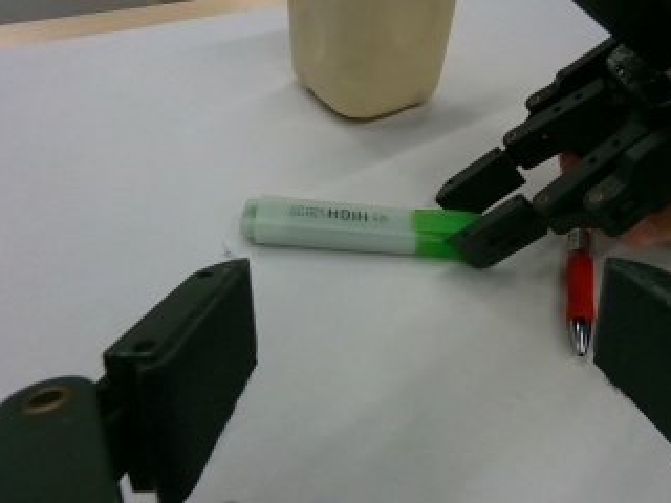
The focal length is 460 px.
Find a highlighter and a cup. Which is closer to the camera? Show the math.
Highlighter: pixel (347, 223), depth ~ 21.4 cm
Cup: pixel (372, 51), depth ~ 25.6 cm
Comparison: 21.4 < 25.6
Closer: highlighter
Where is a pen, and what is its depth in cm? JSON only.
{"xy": [577, 283], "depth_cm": 20.9}
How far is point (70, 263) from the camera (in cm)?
19.6
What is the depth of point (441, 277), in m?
0.22
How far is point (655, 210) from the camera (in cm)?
16.5
